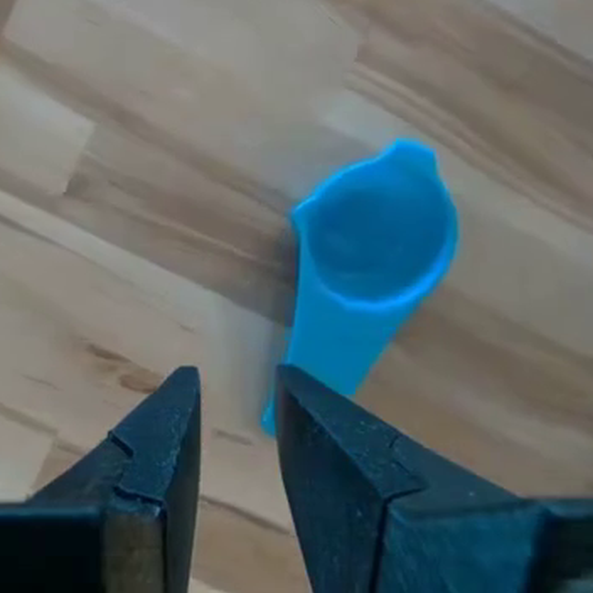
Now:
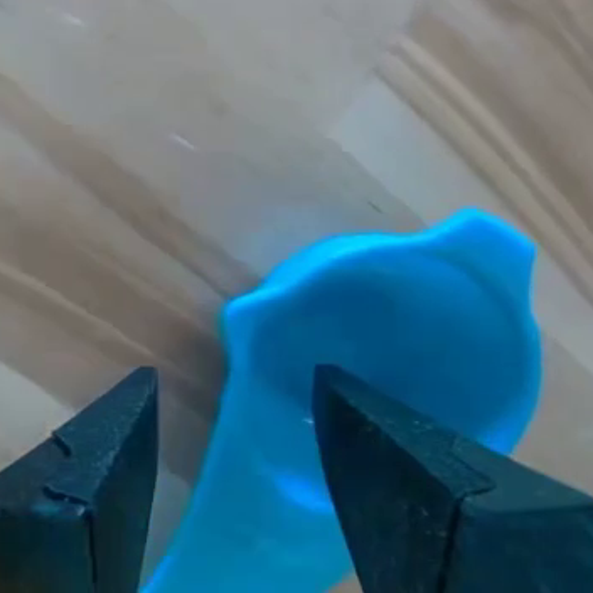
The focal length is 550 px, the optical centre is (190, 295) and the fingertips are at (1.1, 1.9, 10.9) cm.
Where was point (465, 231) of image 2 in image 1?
[396, 152]
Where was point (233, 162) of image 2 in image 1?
[274, 144]
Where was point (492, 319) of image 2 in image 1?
[423, 197]
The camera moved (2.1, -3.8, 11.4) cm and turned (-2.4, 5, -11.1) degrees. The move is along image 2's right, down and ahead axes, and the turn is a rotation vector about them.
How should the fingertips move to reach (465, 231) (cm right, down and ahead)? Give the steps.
Same point in image 1: (396, 152)
Lens distortion: small
With the camera's turn undone = (396, 152) rotated by (2.4, -5, 11.1) degrees = (370, 169)
Disparity in x = 370 - 465 = -95 px
Pixels from centre = 370 - 190 = 180 px
Depth = (focal length * move right - pixels from centre * move ahead) / disparity = (550 * 2.1 - 180 * 11.4) / (-95) = (1155 - 2052) / (-95) = -897 / (-95) = 9.4 cm
Right of the camera = (x - centre x) * depth / focal length = (465 - 190) * 9.4 / 550 = 4.7 cm
Down from the camera = (y - centre y) * depth / focal length = (231 - 295) * 9.4 / 550 = -1.1 cm
From the fingertips = (right, down, depth) - fingertips = (4.7, -1.1, 9.4) - (1.1, 1.9, 10.9) = (3.6, -3.0, -1.5) cm
Is that point where the fingertips would close? no
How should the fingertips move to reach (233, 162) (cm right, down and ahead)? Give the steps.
Same point in image 1: (274, 144)
Lens distortion: small, but the point shifts too little to triangulate reliably
Depth ≈ 12.6 cm
Right of the camera = (x - centre x) * depth / focal length = (233 - 190) * 12.6 / 550 = 1.0 cm
Down from the camera = (y - centre y) * depth / focal length = (162 - 295) * 12.6 / 550 = -3.0 cm
From the fingertips = (right, down, depth) - fingertips = (1.0, -3.0, 12.6) - (1.1, 1.9, 10.9) = (-0.1, -4.9, 1.7) cm
Is that point where the fingertips would close? no
